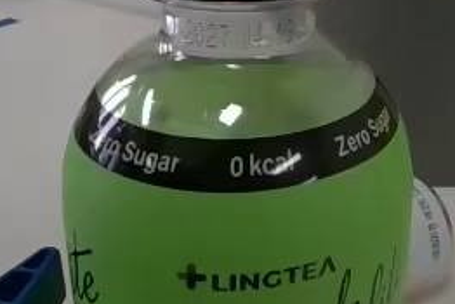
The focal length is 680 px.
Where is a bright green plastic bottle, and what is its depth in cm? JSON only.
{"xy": [238, 224], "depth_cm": 9.7}
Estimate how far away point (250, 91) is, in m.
0.102
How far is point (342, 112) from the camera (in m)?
0.106
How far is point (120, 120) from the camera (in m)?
0.104
